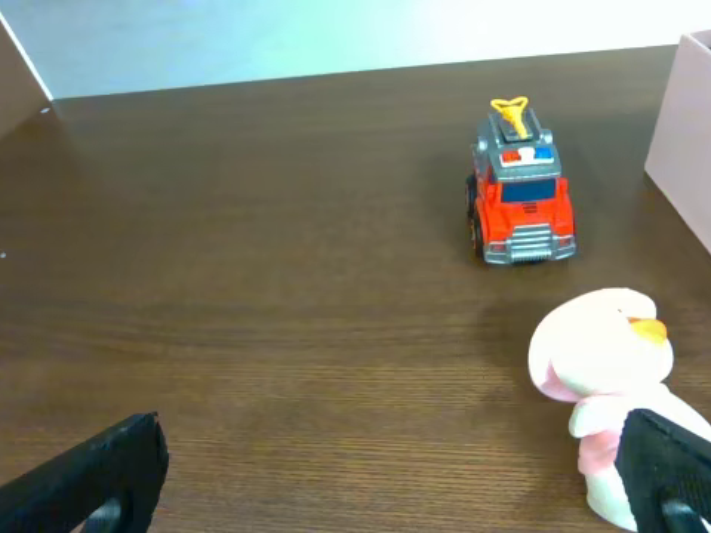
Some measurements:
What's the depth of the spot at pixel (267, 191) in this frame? approximately 43.0 cm
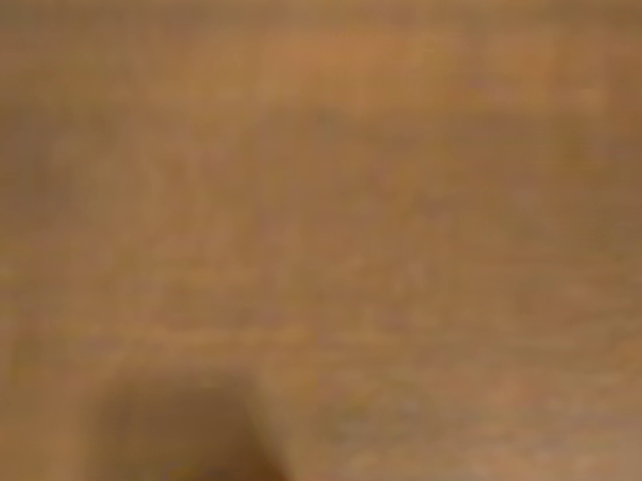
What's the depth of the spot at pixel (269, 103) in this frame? approximately 30.1 cm
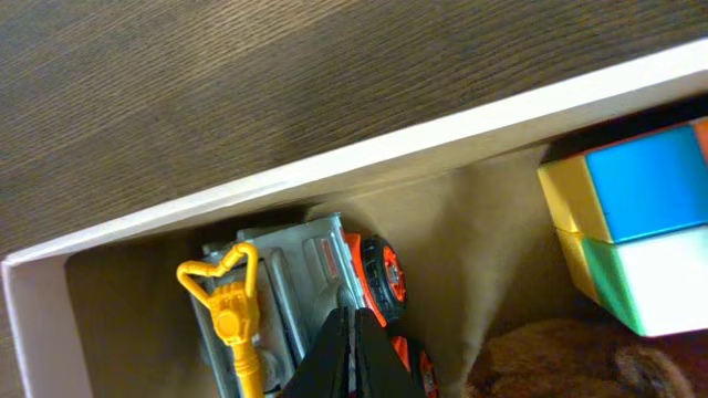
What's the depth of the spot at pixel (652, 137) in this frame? approximately 8.4 cm
